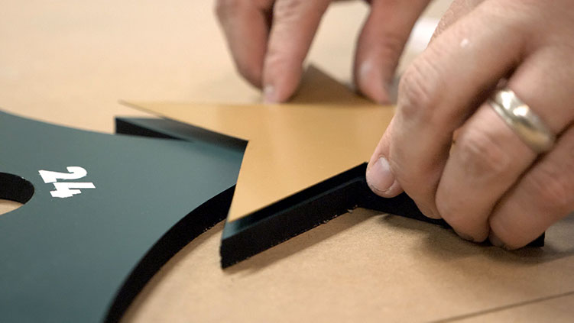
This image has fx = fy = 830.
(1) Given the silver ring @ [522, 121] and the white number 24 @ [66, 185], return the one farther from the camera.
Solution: the white number 24
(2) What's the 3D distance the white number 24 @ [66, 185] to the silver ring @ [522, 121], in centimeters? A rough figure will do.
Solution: 14 cm
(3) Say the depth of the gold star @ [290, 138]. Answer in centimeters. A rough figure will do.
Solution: 30 cm
